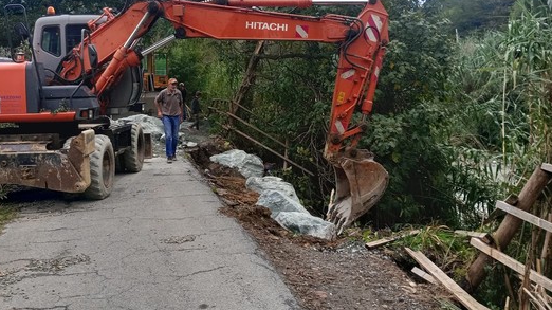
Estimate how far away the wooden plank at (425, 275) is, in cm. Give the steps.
Endpoints: (412, 268), (437, 283)
True span ≈ 29.1 cm
Span in pixels = √((437 − 412)² + (283 − 268)²) = 29 px
Focal length ≈ 590 px
Distance from the camera = focal length × true span ÷ span in pixels = 590 × 29.1 ÷ 29 = 592.0 cm
